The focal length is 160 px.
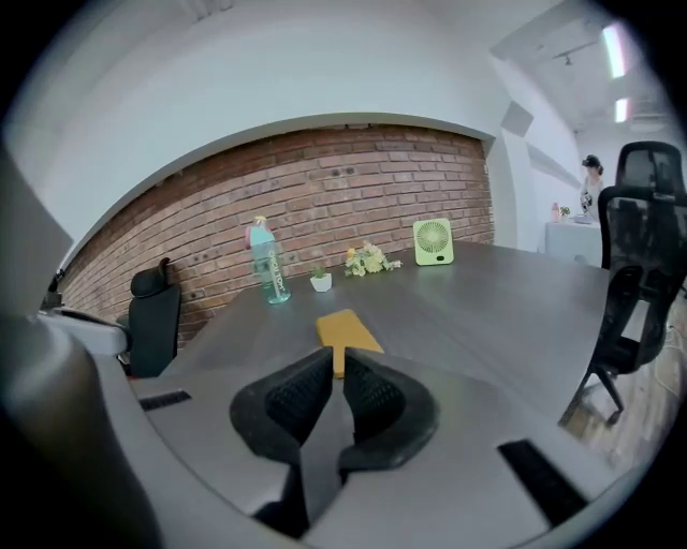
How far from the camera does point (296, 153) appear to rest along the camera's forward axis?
655 mm

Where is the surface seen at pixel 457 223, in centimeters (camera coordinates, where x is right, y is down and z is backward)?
(73.6, -29.2, -86.8)

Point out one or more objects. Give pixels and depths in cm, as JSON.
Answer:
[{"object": "calculator", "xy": [347, 327], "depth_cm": 28.0}]

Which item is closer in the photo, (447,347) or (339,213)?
(447,347)

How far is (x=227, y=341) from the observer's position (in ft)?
1.05

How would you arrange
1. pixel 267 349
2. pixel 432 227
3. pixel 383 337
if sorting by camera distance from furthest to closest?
pixel 432 227 > pixel 267 349 > pixel 383 337

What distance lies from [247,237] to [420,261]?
582mm

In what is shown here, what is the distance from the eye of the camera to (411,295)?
36.9 cm

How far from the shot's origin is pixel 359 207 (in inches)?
29.92

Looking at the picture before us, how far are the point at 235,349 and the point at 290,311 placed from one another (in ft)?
0.56

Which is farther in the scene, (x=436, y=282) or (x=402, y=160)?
(x=402, y=160)

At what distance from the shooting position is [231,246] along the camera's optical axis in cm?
70.0

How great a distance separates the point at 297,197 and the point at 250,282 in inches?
18.73

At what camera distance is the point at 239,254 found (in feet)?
2.35

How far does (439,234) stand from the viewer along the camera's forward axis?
51.8cm

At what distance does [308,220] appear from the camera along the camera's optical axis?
737 millimetres

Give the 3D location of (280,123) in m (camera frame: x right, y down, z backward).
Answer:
(-0.248, -0.607, -0.513)

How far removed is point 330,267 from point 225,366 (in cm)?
61.7
